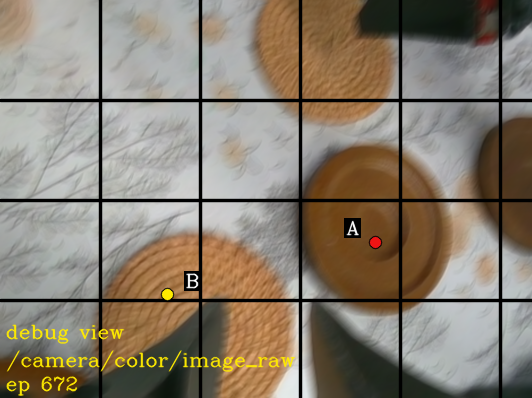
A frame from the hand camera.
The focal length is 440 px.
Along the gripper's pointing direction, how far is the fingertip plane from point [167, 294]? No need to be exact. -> 5 centimeters
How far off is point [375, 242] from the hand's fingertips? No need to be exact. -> 15 centimeters
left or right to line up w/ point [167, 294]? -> Left
